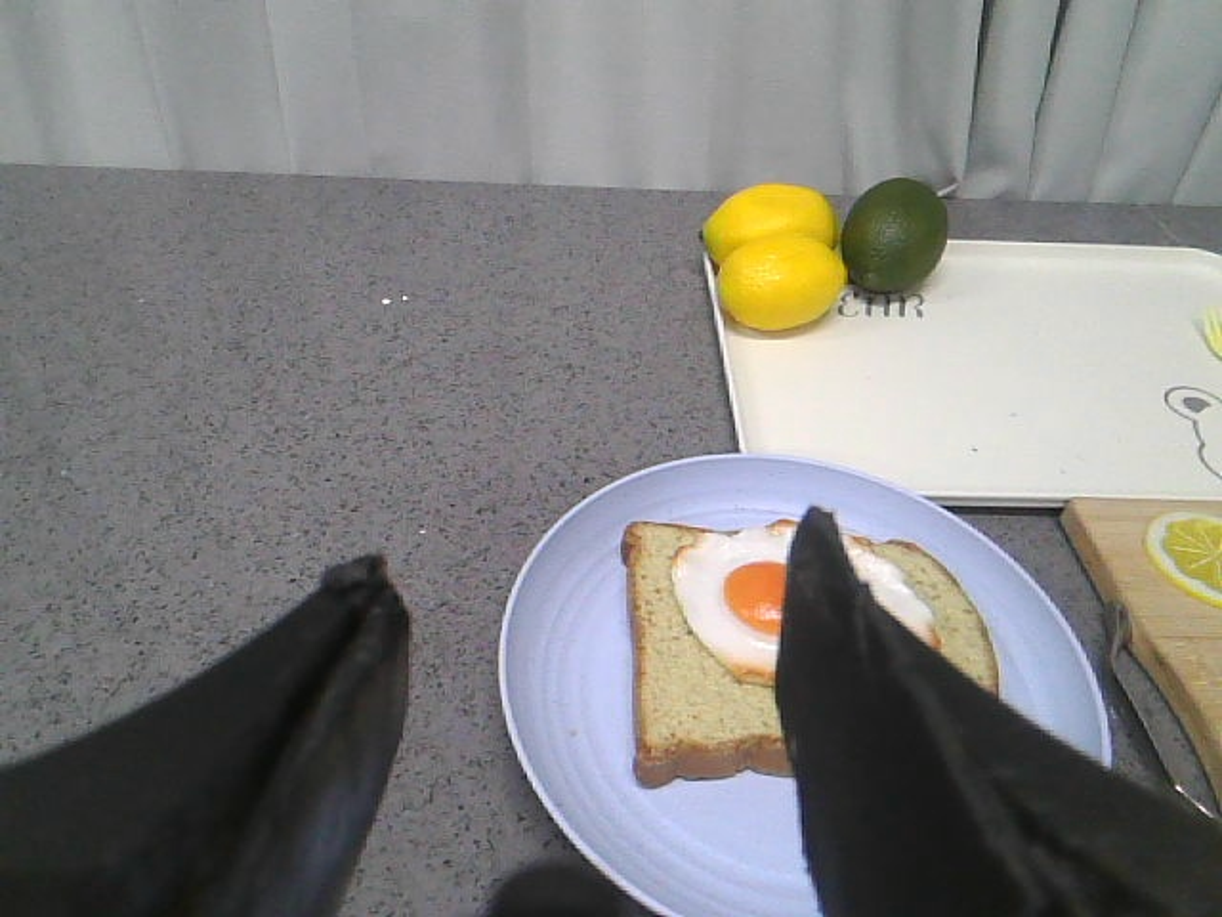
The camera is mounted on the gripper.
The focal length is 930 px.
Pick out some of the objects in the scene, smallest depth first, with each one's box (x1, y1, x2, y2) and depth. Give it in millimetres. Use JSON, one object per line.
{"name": "light blue plate", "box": [498, 455, 1111, 917], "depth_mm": 324}
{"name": "bread slice", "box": [622, 522, 999, 787], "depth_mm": 340}
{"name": "fried egg", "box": [670, 520, 938, 684], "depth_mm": 375}
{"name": "wooden cutting board", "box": [1062, 499, 1222, 799], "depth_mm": 390}
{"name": "yellow lemon", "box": [716, 233, 848, 331], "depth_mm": 554}
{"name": "white tray", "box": [705, 241, 1222, 506], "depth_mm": 561}
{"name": "green avocado", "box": [842, 178, 949, 292], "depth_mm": 590}
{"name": "yellow lemon", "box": [701, 183, 838, 266], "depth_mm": 592}

